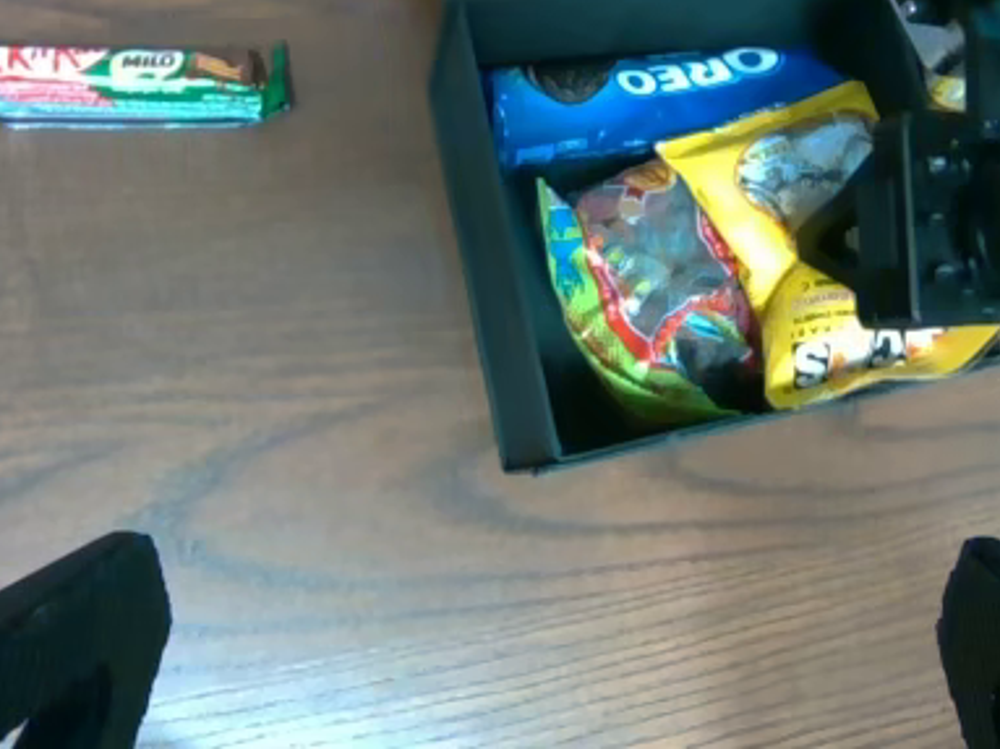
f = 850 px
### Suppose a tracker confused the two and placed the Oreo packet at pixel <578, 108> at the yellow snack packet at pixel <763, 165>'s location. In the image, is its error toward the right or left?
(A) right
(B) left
A

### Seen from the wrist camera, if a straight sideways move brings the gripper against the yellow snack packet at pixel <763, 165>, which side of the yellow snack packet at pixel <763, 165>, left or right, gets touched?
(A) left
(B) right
A

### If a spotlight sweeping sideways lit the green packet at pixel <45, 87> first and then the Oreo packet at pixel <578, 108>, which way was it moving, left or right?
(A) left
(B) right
B

